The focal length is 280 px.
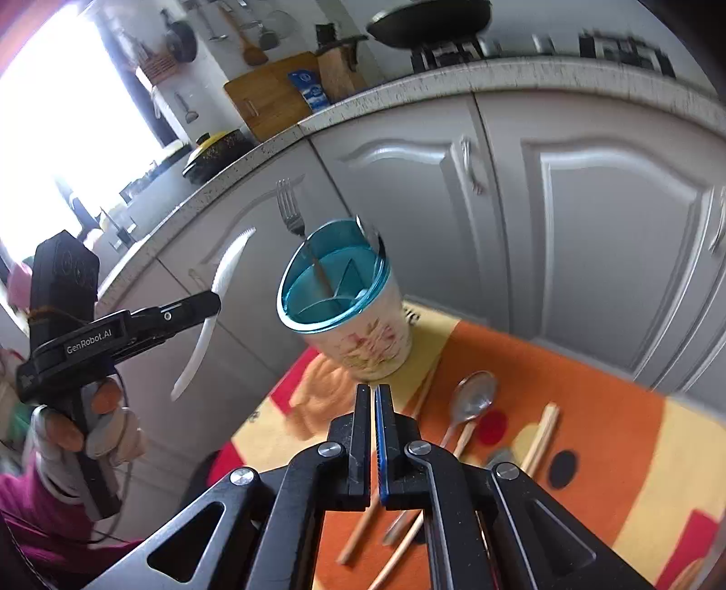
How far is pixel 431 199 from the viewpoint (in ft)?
1.75

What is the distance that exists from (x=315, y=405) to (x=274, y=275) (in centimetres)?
44.6

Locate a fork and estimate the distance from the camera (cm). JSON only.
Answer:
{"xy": [290, 213], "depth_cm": 27.6}

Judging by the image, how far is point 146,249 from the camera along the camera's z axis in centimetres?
41.7

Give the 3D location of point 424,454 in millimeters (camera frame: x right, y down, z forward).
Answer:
(17, 40, 76)

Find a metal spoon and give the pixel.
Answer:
(473, 393)

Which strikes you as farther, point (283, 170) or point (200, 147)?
point (200, 147)

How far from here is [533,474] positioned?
0.18 m

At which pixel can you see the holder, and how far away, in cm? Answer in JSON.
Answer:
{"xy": [363, 340], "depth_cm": 24.9}

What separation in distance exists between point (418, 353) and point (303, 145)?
0.60m

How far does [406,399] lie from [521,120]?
1.346ft

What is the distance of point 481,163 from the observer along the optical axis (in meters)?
0.39

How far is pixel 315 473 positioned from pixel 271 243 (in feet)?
2.14

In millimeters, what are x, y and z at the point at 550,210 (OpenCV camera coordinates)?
(306, -184, 362)

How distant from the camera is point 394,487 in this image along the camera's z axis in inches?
2.64

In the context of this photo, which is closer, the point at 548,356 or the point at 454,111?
the point at 548,356

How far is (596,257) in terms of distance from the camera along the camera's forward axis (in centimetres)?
35.1

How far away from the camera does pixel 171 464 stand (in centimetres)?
58.3

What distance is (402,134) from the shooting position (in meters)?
0.44

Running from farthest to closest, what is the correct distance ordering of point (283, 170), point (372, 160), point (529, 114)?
point (283, 170)
point (372, 160)
point (529, 114)
